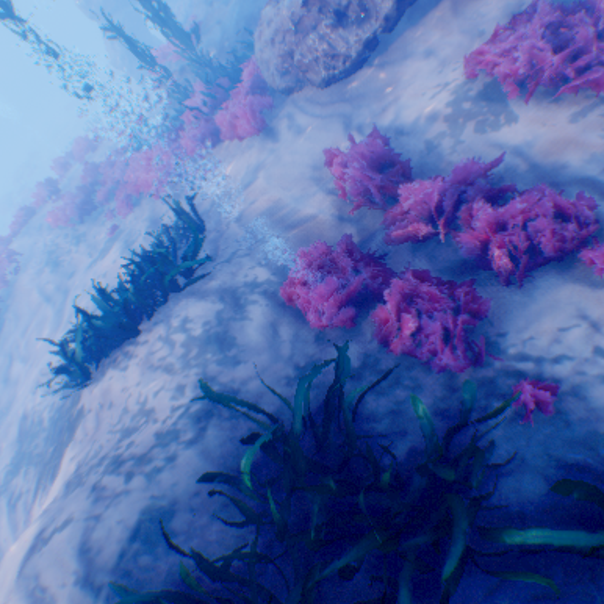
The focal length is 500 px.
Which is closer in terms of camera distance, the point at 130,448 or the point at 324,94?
the point at 130,448

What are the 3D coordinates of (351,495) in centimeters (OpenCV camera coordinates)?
(40, 151, 411)

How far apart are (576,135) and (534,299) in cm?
234

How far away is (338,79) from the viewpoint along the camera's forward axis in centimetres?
936

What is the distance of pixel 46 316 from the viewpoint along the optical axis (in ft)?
45.8

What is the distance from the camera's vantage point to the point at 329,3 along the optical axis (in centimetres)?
855

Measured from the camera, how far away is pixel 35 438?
10026 mm

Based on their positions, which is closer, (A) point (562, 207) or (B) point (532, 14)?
(A) point (562, 207)

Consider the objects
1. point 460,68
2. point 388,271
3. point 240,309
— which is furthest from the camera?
point 460,68

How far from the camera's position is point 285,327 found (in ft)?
20.2

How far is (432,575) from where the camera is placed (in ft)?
12.4

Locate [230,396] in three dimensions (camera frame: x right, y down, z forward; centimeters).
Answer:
(-67, 88, 491)

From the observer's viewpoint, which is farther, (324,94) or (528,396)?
(324,94)

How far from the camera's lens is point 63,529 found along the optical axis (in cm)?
488

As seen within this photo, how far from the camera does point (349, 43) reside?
28.4 ft

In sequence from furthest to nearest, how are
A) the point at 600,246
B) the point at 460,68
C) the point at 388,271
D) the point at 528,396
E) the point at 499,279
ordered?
1. the point at 460,68
2. the point at 388,271
3. the point at 499,279
4. the point at 600,246
5. the point at 528,396

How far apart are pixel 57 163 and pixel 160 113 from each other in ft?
17.0

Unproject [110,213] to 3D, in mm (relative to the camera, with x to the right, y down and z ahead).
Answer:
(-5707, -2708, 15002)

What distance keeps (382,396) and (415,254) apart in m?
2.12

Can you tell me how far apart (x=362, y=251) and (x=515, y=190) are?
205cm

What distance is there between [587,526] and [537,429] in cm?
74

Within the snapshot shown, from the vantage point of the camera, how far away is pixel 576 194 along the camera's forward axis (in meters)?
4.93

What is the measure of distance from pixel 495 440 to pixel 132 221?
11626 millimetres
